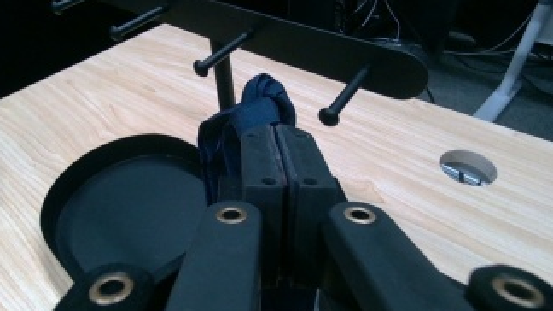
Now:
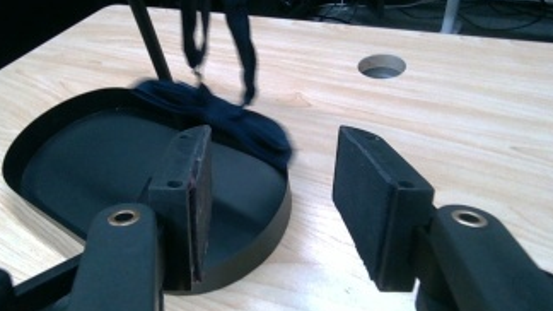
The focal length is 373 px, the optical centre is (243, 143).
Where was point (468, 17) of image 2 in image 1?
[529, 78]
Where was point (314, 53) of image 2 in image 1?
[390, 133]
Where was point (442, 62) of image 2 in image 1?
[542, 178]
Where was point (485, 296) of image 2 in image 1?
on the gripper
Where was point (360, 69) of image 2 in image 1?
[442, 163]
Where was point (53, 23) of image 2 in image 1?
[107, 19]
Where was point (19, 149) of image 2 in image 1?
[62, 186]
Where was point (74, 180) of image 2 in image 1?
[113, 238]
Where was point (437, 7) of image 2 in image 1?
[497, 62]
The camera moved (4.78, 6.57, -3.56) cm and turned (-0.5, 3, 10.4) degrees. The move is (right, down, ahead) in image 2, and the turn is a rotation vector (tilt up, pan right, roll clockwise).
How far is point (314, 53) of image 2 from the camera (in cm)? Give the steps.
In image 1: (390, 133)
Lens distortion: small
Without the rotation = (390, 133) rotated by (0.5, -3, -10.4) degrees = (364, 106)
Disparity in y = 106 - 53 = 53 px
Pixels from centre = 106 - 143 = -37 px
Depth = (focal length * move down - pixels from centre * move ahead) / disparity = (373 * 6.57 - (-37) * (-3.56)) / 53 = (2450.61 - 131.72) / 53 = 2318.89 / 53 = 43.8 cm
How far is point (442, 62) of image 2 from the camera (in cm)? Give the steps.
In image 1: (542, 178)
Lens distortion: small
Without the rotation = (542, 178) rotated by (0.5, -3, -10.4) degrees = (512, 123)
Disparity in x = 512 - 442 = 70 px
Pixels from centre = 512 - 243 = 269 px
Depth = (focal length * move right - pixels from centre * move ahead) / disparity = (373 * 4.78 - 269 * (-3.56)) / 70 = (1782.94 - (-957.64)) / 70 = 2740.58 / 70 = 39.2 cm
